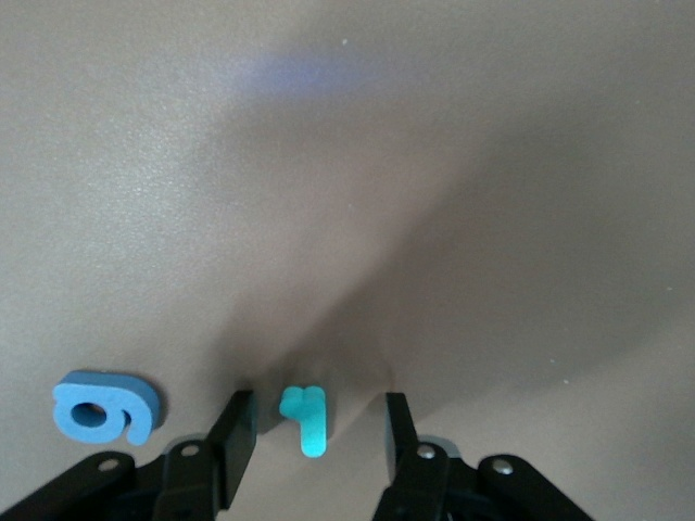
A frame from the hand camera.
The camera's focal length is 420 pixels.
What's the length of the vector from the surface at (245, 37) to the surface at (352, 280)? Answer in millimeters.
Roughly 83 mm.
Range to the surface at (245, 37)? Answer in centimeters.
12.4 cm or so.
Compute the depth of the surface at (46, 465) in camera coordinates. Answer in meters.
That's 0.158 m.
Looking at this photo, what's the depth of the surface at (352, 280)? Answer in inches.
Roughly 5.7 in from the viewpoint.
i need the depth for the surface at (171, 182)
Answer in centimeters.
Estimated at 13.4 cm.
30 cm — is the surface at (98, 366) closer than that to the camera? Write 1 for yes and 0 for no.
1
